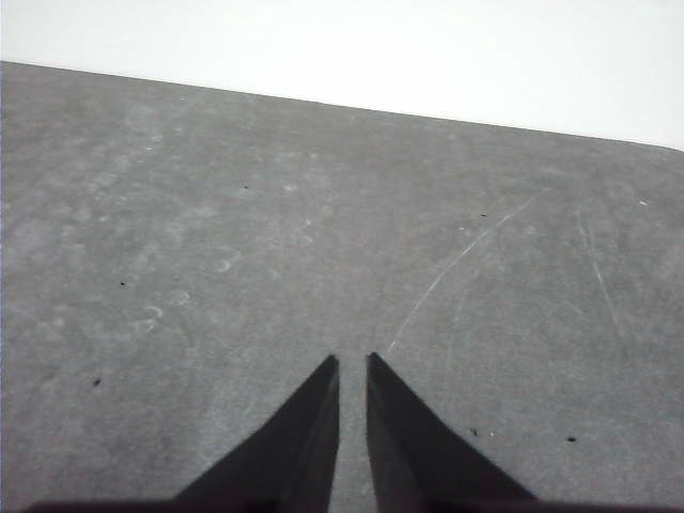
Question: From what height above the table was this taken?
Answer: Approximately 20.8 cm.

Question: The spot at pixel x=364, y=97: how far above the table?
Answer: Approximately 1.9 cm.

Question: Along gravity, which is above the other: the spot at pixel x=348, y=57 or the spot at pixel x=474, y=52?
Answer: The spot at pixel x=474, y=52.

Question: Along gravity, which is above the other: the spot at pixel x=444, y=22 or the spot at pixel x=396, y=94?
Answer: The spot at pixel x=444, y=22.

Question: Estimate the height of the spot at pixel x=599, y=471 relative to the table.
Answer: Approximately 0.0 cm.

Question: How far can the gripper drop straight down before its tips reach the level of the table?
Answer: Approximately 11.5 cm.

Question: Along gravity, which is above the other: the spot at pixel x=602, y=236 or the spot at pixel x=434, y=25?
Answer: The spot at pixel x=434, y=25.

